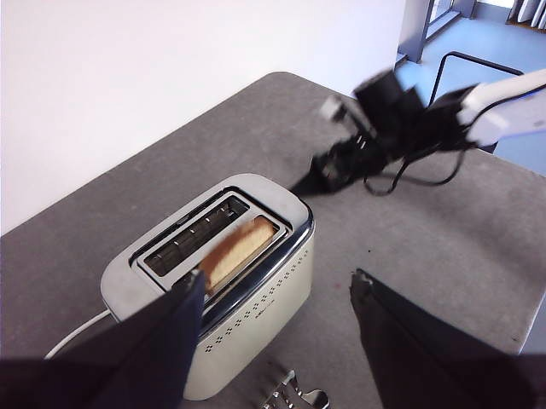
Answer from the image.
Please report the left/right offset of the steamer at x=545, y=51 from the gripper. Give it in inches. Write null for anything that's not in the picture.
null
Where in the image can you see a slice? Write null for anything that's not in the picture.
x=236, y=250
